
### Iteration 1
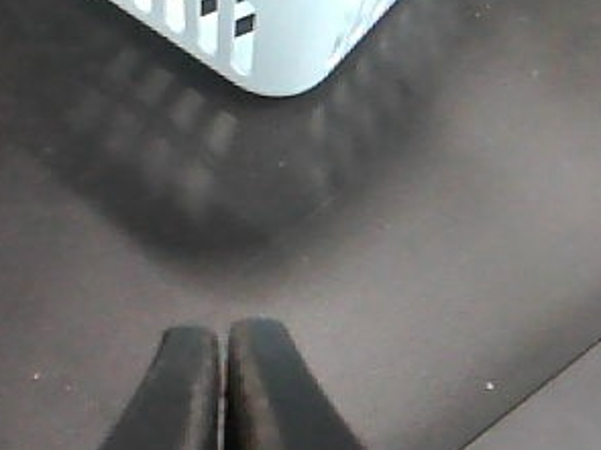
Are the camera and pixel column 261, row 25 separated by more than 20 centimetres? Yes

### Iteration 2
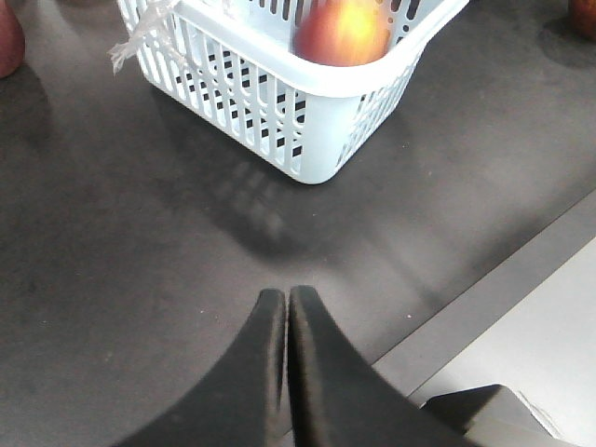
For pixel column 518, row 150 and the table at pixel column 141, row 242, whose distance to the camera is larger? pixel column 518, row 150
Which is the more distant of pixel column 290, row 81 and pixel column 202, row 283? pixel column 202, row 283

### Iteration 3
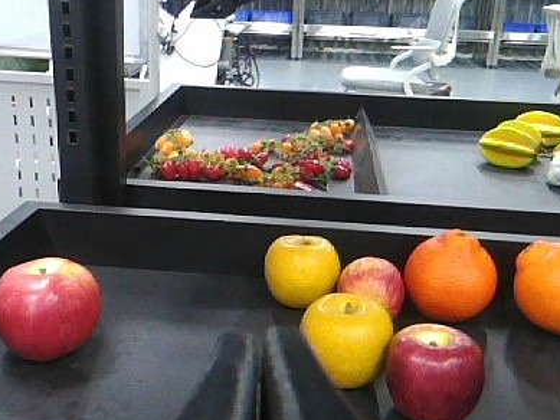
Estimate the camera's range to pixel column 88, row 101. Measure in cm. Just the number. 82.4
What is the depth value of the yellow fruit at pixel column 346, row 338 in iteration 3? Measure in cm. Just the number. 61.0
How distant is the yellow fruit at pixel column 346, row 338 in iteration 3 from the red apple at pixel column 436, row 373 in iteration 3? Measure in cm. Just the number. 8.2
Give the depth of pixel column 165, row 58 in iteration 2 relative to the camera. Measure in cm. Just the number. 37.5
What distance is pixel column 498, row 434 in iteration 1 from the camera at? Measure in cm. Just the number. 34.3
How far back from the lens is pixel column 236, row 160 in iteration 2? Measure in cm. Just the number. 41.6
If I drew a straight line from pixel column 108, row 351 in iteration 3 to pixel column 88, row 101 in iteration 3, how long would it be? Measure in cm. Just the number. 30.8
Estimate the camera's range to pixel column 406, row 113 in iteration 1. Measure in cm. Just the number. 40.9
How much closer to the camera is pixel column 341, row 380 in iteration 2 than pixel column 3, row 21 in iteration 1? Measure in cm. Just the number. 32.9
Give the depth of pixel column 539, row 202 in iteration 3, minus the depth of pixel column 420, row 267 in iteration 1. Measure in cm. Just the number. 77.6
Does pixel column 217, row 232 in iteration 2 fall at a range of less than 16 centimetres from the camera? No
